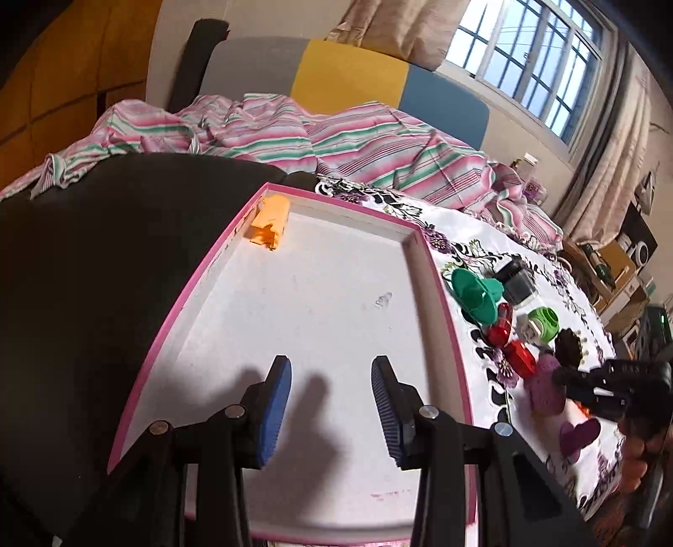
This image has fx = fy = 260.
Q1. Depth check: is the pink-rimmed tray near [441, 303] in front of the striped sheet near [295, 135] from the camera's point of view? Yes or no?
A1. Yes

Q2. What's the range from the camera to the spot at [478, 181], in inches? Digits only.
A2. 19.9

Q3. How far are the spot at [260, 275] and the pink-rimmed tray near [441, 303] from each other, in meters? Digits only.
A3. 0.156

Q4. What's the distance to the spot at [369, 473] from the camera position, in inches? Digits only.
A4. 4.9

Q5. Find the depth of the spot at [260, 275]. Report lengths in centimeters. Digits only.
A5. 20.9

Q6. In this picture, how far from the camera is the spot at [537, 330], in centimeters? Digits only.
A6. 24.8

